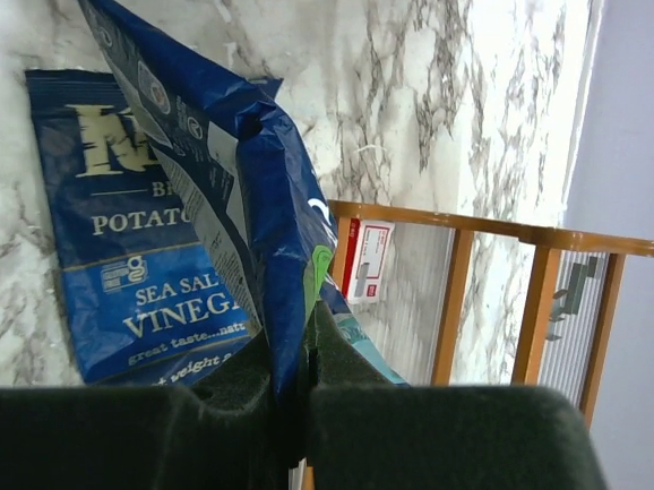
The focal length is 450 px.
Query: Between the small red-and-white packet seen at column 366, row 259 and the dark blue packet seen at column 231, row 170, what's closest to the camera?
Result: the dark blue packet
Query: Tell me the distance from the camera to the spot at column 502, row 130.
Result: 49.8 cm
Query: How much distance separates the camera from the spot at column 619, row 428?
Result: 62.6 cm
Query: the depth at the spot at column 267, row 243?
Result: 10.9 cm
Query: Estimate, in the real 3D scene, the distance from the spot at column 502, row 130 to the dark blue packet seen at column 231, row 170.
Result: 44.3 cm
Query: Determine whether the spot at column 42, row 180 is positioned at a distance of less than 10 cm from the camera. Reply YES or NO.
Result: NO
